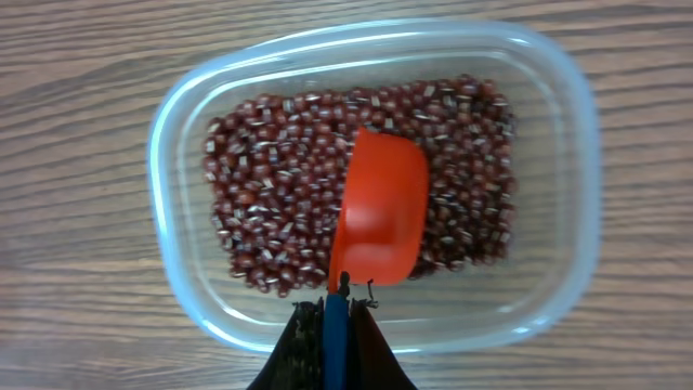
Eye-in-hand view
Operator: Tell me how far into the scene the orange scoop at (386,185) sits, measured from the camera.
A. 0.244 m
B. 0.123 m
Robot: B.
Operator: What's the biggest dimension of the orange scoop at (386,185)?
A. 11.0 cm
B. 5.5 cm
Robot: B.
